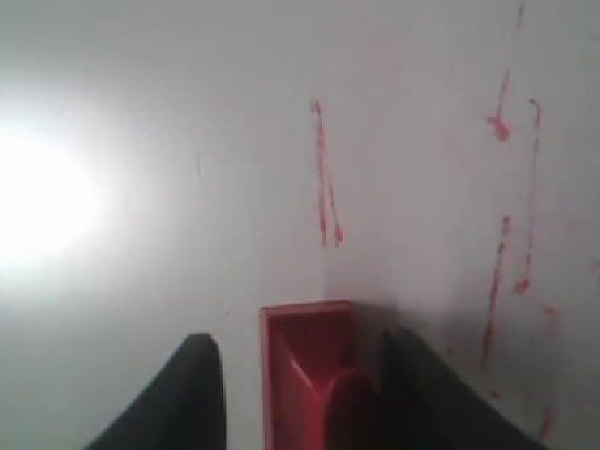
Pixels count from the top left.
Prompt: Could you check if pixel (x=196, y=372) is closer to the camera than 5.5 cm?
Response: No

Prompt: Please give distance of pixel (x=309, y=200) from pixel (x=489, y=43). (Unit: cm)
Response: 5.3

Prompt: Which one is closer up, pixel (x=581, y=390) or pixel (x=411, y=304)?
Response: pixel (x=581, y=390)

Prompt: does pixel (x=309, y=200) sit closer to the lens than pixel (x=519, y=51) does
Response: No

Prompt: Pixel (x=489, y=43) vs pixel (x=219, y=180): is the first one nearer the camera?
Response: Yes

